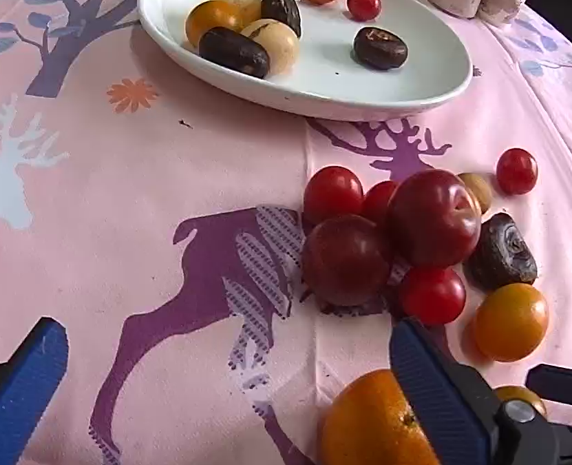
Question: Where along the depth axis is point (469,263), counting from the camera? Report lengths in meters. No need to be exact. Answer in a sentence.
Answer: From where the picture was taken, point (469,263) is about 0.21m away.

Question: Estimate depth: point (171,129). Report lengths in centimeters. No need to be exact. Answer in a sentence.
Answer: The distance between the lens and point (171,129) is 22cm.

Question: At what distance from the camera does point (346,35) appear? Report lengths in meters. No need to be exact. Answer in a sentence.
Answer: In this image, the depth of point (346,35) is roughly 0.32m.

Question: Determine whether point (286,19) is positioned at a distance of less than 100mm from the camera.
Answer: no

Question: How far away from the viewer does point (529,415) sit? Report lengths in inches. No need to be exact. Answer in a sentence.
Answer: Point (529,415) sits 3in from the camera.

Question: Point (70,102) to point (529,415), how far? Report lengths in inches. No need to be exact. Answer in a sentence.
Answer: Between point (70,102) and point (529,415), the distance is 10in.

